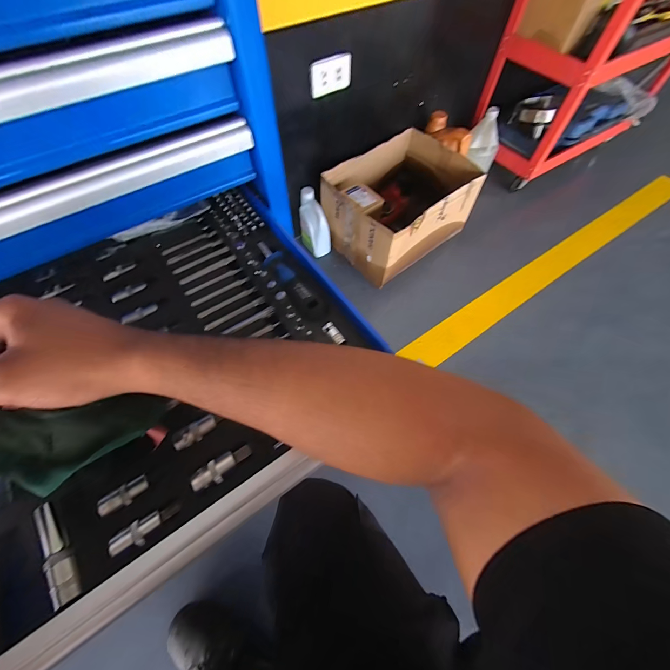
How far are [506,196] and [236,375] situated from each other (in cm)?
149.8

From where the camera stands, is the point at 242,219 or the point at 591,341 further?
the point at 591,341

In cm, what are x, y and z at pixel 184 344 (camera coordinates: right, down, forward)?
(-10.4, 0.7, 21.1)

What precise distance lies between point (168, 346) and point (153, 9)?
28.9cm

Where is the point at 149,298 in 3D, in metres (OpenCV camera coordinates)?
(-0.216, -0.043, 0.356)

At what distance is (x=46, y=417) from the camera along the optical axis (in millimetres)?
220

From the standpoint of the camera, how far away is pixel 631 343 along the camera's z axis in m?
0.952

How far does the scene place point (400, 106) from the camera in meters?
1.373

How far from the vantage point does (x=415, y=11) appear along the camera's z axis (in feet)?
3.801

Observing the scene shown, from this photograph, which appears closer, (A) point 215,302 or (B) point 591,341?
(A) point 215,302

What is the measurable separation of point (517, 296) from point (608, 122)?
0.952 m

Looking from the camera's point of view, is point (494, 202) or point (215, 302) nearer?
point (215, 302)

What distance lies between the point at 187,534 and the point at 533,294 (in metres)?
1.190

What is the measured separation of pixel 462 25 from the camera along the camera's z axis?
1140 mm

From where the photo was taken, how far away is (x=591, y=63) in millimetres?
930

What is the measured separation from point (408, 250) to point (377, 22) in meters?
0.597

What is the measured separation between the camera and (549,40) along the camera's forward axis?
100.9cm

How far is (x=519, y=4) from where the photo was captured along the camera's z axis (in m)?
1.028

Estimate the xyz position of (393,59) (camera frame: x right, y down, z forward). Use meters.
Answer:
(0.242, -1.138, 1.261)

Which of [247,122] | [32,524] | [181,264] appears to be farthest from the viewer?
[181,264]

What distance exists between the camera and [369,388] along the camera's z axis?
189 mm

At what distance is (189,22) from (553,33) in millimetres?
1311

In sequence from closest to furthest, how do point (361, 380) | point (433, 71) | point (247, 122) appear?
point (361, 380) < point (247, 122) < point (433, 71)
